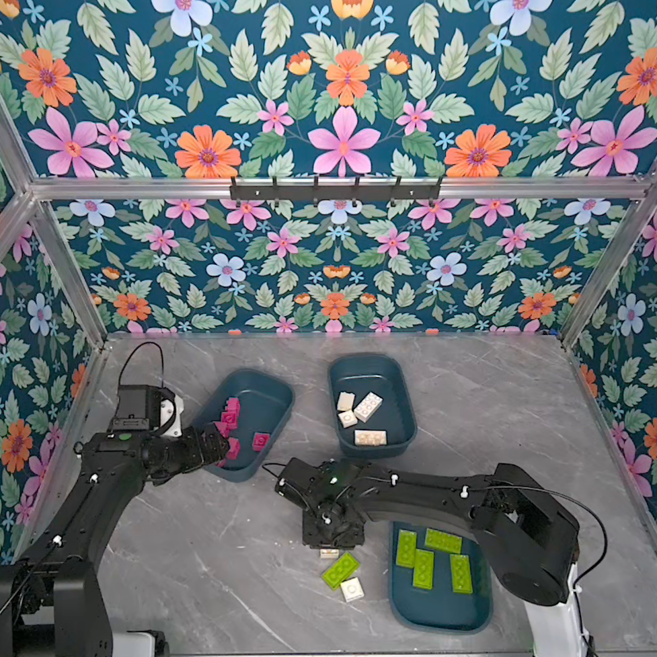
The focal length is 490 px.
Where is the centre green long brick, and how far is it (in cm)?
(407, 547), 88.4 cm
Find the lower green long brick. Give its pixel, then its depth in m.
(346, 564), 0.870 m
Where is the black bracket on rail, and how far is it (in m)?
(316, 194), 0.933 m
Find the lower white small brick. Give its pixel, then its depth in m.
(352, 590), 0.837 m
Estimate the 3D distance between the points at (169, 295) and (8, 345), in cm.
36.2
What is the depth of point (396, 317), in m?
1.219
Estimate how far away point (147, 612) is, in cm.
82.7
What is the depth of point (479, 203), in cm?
99.6
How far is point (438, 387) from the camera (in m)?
1.128
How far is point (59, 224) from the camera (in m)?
1.021
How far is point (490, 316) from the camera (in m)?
1.216
